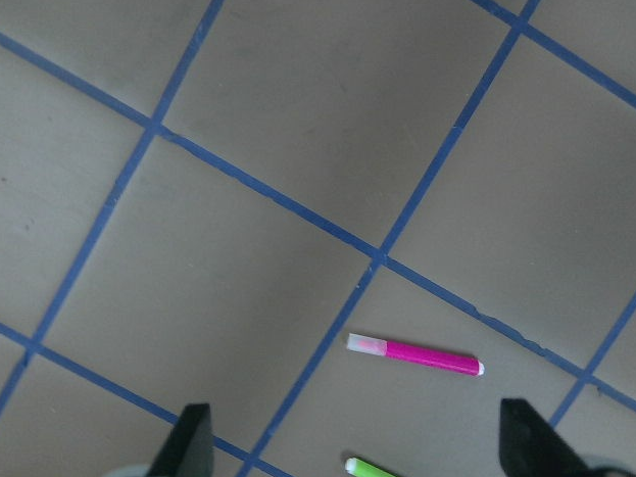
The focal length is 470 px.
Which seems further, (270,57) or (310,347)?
(310,347)

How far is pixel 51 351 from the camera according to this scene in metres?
0.453

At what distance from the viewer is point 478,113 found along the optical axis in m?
0.427

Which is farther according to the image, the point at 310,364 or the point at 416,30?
the point at 310,364

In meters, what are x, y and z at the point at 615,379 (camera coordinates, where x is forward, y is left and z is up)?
(0.467, -0.294, -0.139)

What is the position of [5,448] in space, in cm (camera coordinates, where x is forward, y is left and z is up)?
(46.6, 31.0, -20.9)

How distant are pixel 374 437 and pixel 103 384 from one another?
26.9cm

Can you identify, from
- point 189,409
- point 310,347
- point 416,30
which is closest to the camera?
point 189,409

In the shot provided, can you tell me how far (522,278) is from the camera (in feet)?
1.475

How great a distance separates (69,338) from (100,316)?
3.8 cm

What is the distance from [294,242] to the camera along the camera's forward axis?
17.37 inches

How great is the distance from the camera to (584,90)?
0.425 m

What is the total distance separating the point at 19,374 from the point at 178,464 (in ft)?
1.423

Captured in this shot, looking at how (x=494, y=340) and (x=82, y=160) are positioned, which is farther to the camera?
(x=494, y=340)

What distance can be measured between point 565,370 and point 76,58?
0.539 metres

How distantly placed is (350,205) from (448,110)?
12.2 cm

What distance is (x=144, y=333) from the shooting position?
0.452m

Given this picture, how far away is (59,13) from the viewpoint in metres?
0.409

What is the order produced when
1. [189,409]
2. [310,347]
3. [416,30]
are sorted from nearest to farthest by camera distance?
[189,409]
[416,30]
[310,347]

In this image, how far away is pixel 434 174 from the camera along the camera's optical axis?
0.434 metres

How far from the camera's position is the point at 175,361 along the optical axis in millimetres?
456

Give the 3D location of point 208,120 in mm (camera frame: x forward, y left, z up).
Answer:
(424, 97, 106)

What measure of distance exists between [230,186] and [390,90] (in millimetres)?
167
